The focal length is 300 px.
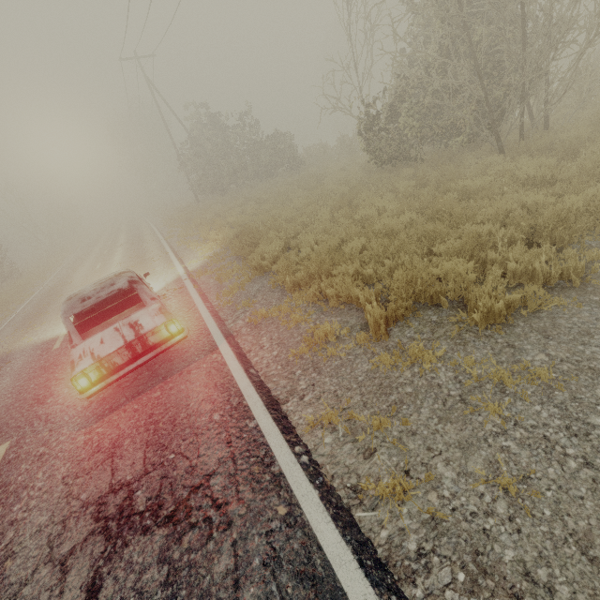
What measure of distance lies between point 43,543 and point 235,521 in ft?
6.96

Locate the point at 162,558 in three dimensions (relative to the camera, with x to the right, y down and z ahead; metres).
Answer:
(-1.18, 2.22, 2.58)

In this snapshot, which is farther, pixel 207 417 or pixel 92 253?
pixel 92 253

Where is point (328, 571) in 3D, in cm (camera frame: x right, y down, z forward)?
(21, 198, 219)

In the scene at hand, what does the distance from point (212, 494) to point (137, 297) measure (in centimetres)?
462

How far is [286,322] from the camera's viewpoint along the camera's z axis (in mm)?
5547

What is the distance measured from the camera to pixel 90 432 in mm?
4324

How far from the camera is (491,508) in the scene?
2316 millimetres

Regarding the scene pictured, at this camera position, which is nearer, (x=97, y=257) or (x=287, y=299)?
(x=287, y=299)

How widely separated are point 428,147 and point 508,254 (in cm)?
1223

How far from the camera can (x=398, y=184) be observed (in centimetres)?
987

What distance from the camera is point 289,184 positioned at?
1833 cm

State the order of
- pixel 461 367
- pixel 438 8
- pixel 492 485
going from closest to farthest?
1. pixel 492 485
2. pixel 461 367
3. pixel 438 8

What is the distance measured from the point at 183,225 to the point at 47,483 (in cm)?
1862

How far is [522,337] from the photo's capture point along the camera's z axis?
3584 millimetres

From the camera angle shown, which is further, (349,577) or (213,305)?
(213,305)

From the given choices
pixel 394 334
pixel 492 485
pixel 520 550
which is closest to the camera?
pixel 520 550

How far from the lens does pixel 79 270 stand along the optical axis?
17703mm

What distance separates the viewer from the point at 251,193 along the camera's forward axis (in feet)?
73.0

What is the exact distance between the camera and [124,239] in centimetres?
2347

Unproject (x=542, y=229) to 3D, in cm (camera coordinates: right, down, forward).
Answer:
(419, -122, 519)

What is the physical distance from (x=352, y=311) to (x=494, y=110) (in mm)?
10365
